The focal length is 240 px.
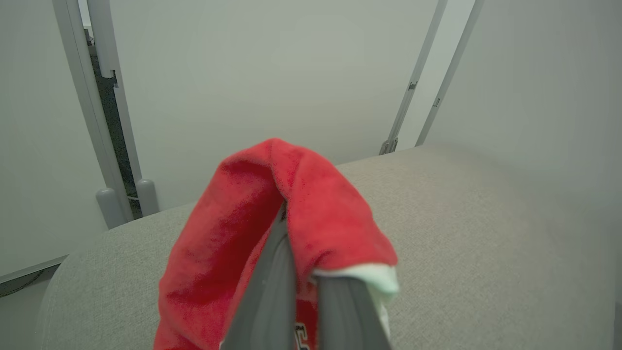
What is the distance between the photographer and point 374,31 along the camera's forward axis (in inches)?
30.41

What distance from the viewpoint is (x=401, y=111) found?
44.67 inches

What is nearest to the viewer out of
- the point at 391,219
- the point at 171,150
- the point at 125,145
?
the point at 391,219

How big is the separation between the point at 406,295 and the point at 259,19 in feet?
2.035

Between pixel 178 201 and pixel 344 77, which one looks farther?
pixel 344 77

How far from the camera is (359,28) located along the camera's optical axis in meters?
0.729

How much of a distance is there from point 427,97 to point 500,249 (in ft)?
2.798

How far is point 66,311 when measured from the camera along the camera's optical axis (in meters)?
0.235

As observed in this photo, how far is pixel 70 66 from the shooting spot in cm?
39.9

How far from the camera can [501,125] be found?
838 mm

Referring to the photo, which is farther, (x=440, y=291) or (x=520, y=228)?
(x=520, y=228)

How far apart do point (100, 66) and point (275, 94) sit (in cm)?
38.9

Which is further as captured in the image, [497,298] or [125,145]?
[125,145]

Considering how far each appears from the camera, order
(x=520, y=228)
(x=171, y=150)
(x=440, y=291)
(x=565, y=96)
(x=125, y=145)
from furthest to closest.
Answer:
(x=565, y=96) → (x=171, y=150) → (x=125, y=145) → (x=520, y=228) → (x=440, y=291)

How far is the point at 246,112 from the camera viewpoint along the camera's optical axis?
65.8cm

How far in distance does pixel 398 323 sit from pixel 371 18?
0.814 metres

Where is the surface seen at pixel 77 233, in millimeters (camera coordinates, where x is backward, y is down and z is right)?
(-546, 144, -555)

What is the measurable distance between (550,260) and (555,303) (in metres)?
0.109

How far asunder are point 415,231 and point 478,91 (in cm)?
79.0

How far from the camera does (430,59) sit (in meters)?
1.007

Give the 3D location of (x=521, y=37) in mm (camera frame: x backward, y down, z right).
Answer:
(-733, -446, 696)

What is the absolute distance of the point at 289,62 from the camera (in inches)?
25.71

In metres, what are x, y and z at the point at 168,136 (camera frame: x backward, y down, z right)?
(-0.570, -0.089, -0.341)
